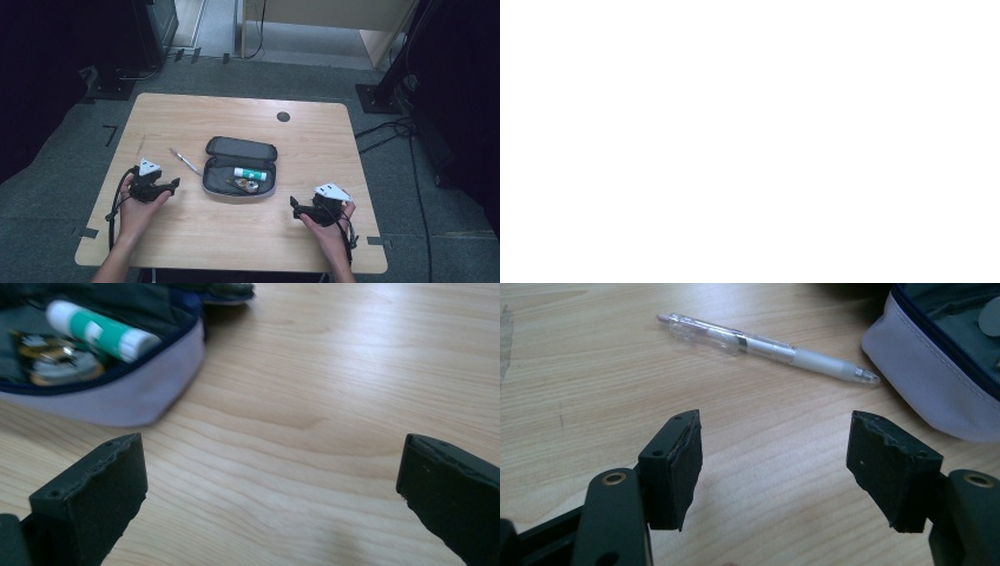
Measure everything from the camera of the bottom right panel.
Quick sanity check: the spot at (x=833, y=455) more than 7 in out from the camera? Nope
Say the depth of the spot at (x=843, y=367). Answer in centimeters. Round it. Its depth is about 16 cm.
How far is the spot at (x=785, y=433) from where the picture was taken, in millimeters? Looks like 143 mm.
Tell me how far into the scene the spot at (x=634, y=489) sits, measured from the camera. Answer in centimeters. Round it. Somewhere near 7 cm.
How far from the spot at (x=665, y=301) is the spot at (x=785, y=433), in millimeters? Somewhere around 135 mm.
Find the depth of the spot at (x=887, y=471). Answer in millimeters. That's 73 mm.
